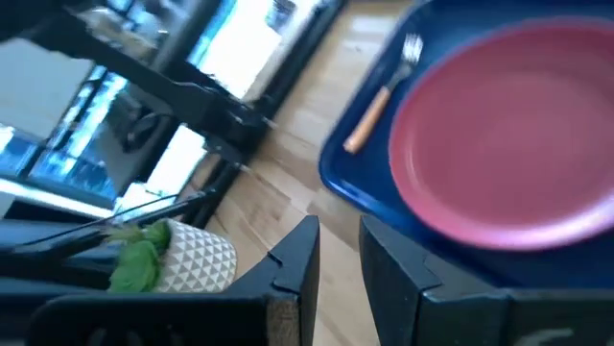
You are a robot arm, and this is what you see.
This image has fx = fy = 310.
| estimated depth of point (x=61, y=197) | 2939mm. |
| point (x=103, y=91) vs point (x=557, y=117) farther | Point (x=103, y=91). |
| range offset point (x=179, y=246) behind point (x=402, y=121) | 66mm. |
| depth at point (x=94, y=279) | 553mm. |
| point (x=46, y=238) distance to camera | 523mm. |
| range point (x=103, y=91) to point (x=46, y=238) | 2707mm. |
